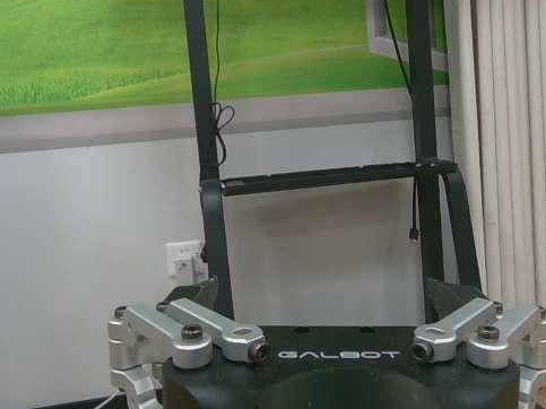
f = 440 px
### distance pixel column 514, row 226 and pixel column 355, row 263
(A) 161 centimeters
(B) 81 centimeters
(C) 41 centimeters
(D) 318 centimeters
(C) 41 centimeters

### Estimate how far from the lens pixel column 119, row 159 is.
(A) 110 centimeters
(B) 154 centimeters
(A) 110 centimeters

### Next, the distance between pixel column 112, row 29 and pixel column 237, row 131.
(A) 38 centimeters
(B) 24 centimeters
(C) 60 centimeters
(A) 38 centimeters

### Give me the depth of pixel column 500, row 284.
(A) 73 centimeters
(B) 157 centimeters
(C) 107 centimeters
(C) 107 centimeters

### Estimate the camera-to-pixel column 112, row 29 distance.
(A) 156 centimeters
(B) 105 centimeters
(B) 105 centimeters

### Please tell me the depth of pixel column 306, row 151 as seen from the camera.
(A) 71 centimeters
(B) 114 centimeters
(B) 114 centimeters

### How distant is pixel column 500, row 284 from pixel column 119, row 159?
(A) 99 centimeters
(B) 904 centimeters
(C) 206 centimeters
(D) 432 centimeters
(A) 99 centimeters

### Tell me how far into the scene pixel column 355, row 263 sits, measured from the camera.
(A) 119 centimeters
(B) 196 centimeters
(A) 119 centimeters

